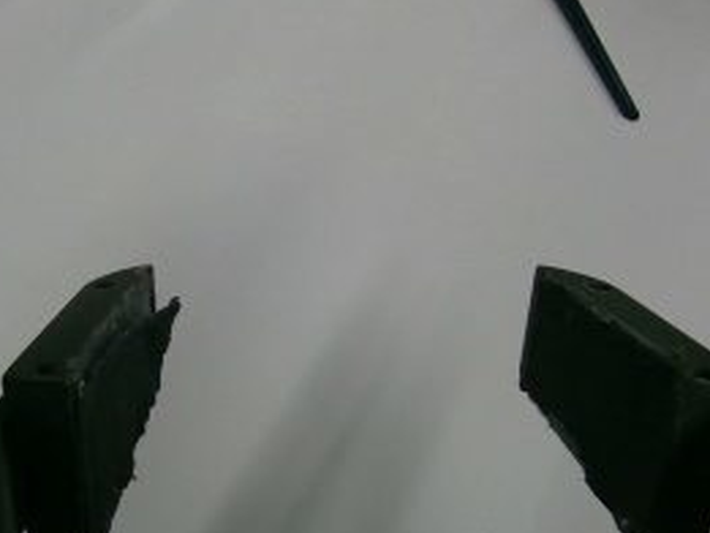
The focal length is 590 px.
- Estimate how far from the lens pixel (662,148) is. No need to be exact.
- The camera is separated from pixel (662,148) by 26cm.
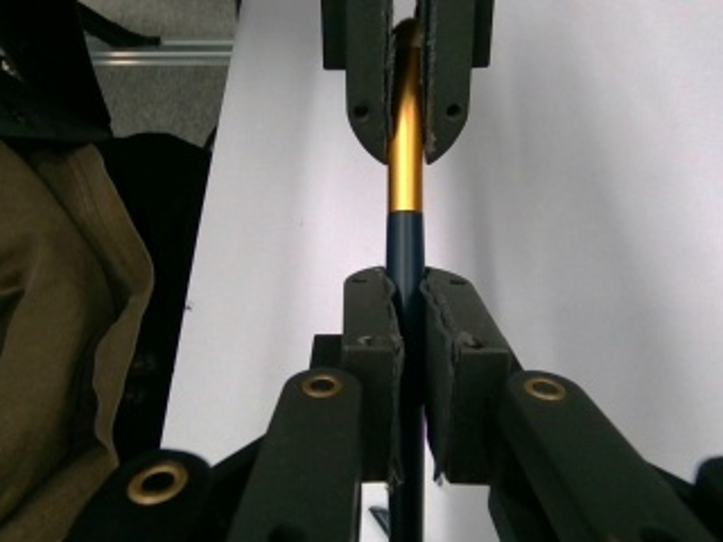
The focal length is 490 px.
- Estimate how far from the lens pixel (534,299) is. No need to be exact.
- The camera is separated from pixel (534,299) by 20cm.
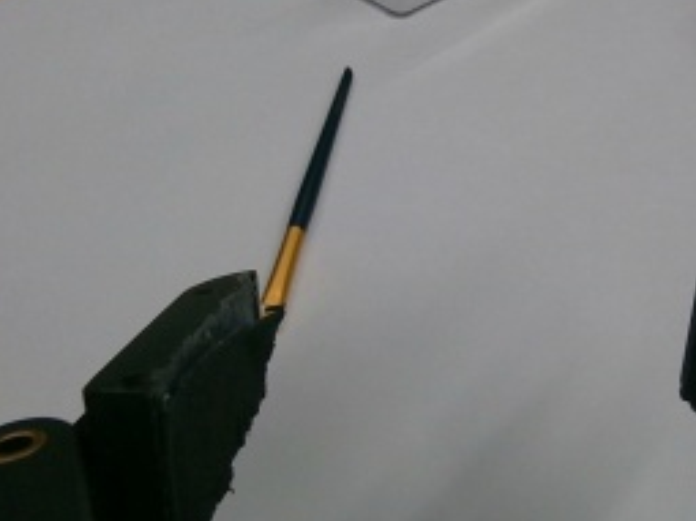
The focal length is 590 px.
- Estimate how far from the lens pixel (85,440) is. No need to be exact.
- The camera is separated from pixel (85,440) by 7cm.
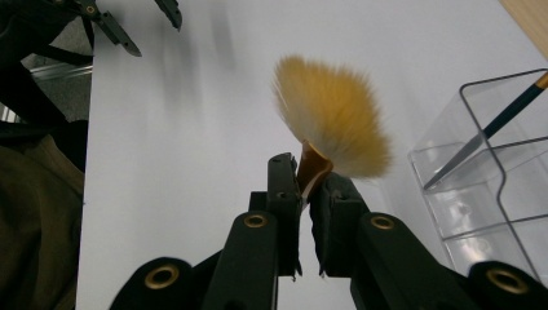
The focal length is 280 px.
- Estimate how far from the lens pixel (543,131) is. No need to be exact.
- The camera is separated from pixel (543,131) by 27cm.
